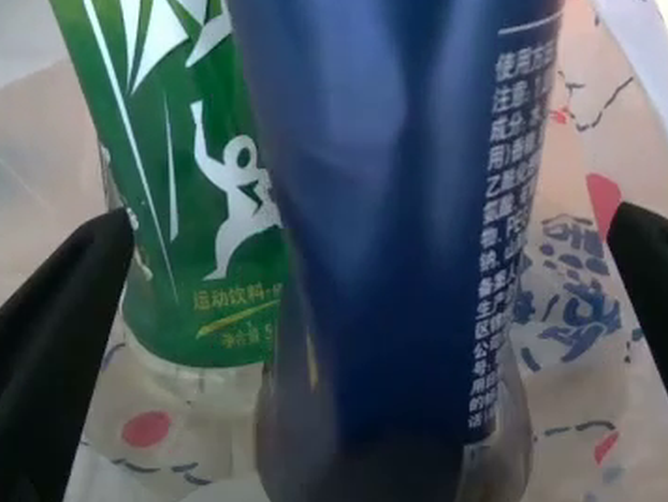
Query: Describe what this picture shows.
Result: A dark blue container with white printed text stands in front of a green-labelled drink bottle, between two black gripper fingers, over a light patterned surface.
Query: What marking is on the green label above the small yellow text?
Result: A white figure of a person
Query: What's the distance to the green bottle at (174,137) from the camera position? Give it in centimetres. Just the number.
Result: 14
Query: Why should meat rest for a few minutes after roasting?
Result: Resting helps the meat keep its juices when it is cut.
